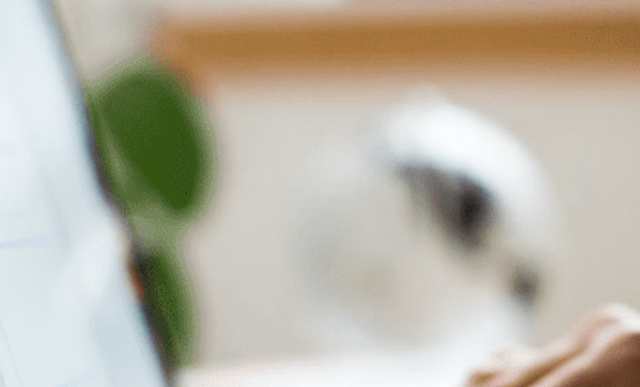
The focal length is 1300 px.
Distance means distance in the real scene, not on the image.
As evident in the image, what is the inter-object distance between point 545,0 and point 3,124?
3.02 feet

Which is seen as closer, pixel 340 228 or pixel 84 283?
pixel 84 283

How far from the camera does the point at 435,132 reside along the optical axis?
1.07m

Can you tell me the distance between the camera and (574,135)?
138cm

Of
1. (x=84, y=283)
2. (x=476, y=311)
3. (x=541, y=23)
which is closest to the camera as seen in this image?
(x=84, y=283)

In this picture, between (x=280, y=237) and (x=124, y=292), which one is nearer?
(x=124, y=292)

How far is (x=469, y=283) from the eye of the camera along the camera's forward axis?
1035mm

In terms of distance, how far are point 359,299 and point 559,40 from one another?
459 mm

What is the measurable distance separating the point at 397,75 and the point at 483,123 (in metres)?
0.11

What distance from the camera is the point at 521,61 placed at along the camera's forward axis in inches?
54.9

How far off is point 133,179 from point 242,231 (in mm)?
324

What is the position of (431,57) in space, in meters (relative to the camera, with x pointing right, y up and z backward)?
(0.12, 0.15, -1.42)

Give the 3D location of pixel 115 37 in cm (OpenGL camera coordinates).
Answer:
(-23, 18, -152)

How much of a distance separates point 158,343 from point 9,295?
21cm

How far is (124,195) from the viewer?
3.75 feet

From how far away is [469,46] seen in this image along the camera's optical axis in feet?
4.61

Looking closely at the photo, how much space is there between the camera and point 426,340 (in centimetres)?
104

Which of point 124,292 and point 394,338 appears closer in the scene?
point 124,292

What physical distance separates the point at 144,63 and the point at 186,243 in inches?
12.1

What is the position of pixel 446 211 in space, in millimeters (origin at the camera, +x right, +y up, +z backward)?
(102, -15, -1040)

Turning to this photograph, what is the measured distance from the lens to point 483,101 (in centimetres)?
140

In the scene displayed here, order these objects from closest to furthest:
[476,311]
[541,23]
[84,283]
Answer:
[84,283], [476,311], [541,23]

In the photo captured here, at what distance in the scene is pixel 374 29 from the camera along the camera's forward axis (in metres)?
1.42
